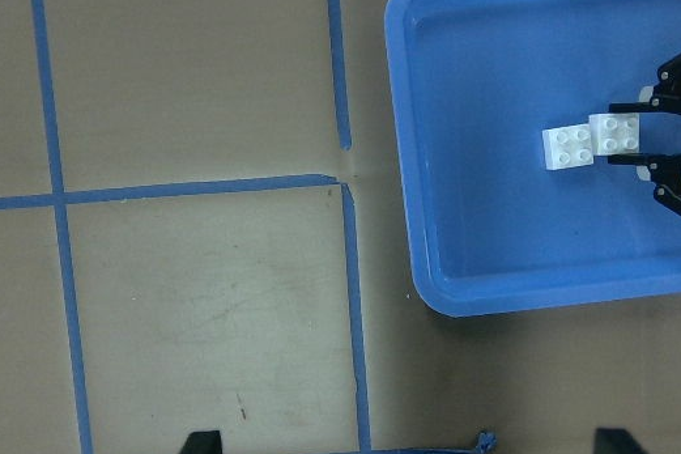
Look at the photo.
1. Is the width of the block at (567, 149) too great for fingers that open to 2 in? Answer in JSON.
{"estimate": false}
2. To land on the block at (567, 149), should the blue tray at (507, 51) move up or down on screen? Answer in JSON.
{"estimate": "down"}
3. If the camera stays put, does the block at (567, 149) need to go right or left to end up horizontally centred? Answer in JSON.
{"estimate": "left"}
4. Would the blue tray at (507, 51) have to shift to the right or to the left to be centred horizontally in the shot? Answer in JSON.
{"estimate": "left"}
